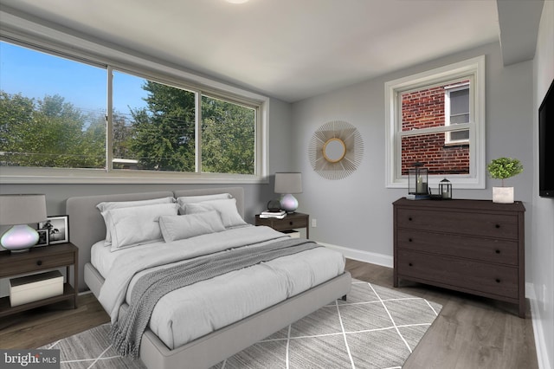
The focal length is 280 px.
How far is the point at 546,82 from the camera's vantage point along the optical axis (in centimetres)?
177

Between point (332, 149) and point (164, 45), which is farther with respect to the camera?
point (332, 149)

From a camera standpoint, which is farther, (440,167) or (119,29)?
(440,167)

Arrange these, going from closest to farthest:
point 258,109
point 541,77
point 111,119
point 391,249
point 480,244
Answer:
point 541,77 < point 480,244 < point 111,119 < point 391,249 < point 258,109

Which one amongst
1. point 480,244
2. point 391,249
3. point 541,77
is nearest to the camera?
point 541,77

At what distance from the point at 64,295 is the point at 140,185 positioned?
4.15 ft

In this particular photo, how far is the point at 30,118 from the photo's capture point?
101 inches

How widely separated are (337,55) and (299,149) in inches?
74.5

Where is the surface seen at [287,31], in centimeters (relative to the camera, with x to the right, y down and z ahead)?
(10, -147, 270)

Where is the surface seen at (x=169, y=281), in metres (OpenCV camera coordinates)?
(-0.65, 0.59, 1.70)

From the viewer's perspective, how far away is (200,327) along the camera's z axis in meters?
1.52

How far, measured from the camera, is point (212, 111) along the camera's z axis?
397cm

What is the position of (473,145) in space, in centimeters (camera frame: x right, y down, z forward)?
(222, -43, 316)

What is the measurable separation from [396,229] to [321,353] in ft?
5.58

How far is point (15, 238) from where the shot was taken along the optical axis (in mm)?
2225

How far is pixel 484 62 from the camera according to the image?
2.98 meters

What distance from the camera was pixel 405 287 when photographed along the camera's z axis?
10.0 feet

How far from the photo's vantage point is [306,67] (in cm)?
354

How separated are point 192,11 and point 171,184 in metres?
1.92

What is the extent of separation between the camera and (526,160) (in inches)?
108

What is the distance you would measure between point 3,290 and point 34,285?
0.47 metres

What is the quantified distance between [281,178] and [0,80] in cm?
318

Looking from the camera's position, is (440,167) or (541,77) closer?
(541,77)
